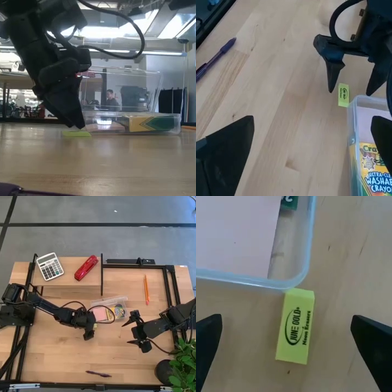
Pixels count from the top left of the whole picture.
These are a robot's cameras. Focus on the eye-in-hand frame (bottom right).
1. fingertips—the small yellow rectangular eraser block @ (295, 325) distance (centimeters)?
1.3 centimeters from the fingertips.
